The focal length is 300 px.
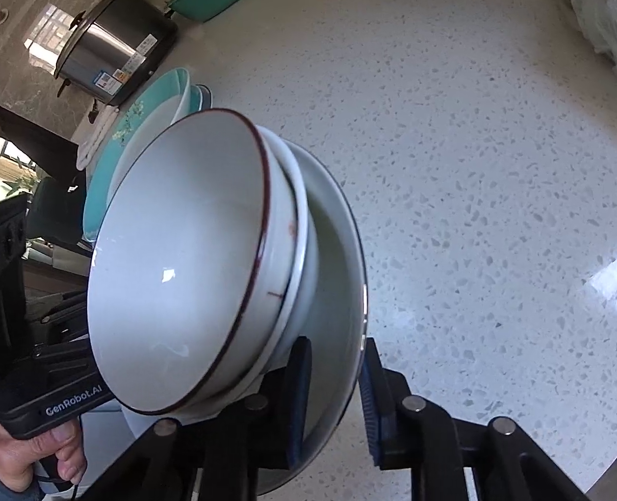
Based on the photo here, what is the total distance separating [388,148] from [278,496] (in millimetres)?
209

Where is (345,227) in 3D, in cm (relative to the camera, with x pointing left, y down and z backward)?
(-1.2, -0.8, -10.3)

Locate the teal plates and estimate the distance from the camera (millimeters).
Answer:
(135,141), 316 millimeters

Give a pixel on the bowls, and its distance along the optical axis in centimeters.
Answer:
[183, 249], 13.6 centimeters

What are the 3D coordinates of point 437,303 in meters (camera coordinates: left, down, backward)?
(-0.057, 0.023, -0.122)

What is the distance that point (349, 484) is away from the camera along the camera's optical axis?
115 millimetres

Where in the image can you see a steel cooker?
(115, 47)

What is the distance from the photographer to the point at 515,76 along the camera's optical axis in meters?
0.13

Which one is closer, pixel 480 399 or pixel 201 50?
pixel 480 399

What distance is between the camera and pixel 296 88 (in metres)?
0.21

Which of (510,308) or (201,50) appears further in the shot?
(201,50)

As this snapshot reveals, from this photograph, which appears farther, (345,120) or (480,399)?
(345,120)

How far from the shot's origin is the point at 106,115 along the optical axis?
0.53 m

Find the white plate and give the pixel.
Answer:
(331, 249)

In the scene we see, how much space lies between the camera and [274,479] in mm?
80

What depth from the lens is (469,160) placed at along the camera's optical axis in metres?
0.13

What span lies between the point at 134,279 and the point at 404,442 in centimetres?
13.3

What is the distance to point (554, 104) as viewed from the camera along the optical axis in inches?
4.40

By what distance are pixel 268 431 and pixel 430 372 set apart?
3.10 inches

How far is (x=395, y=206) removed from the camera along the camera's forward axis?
0.14 metres

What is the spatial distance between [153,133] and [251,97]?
14.1 centimetres
